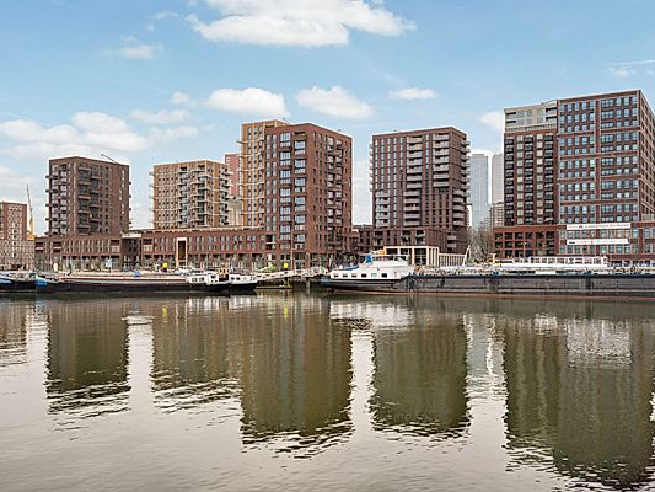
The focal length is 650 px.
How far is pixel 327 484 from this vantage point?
2089 centimetres

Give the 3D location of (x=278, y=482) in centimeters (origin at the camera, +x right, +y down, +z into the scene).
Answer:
(-160, 769, 2096)

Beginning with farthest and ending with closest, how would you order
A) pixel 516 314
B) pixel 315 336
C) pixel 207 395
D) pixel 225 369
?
pixel 516 314, pixel 315 336, pixel 225 369, pixel 207 395

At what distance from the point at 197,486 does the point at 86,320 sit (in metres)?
56.6

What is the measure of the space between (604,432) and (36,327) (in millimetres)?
57024

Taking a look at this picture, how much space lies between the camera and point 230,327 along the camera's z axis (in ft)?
209

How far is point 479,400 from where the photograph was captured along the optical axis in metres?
31.9

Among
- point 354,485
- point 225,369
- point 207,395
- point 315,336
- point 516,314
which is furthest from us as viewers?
point 516,314

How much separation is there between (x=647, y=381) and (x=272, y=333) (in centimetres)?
3260

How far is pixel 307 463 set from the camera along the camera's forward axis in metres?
22.8

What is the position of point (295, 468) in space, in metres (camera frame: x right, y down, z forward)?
(-1.10, 7.66, 22.27)

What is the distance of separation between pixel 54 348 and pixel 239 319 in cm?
2556

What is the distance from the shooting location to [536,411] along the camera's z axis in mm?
29560

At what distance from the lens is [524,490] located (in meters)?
20.3

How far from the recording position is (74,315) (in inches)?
3133

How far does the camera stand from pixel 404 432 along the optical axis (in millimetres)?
26524

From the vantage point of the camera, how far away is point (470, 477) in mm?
21436

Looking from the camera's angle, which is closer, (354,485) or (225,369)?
(354,485)

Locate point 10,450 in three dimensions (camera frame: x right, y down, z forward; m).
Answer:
(-11.98, 7.74, 24.47)

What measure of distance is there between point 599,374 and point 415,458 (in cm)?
1945

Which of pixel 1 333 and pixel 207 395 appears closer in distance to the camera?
pixel 207 395

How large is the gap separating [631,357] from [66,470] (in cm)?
3684
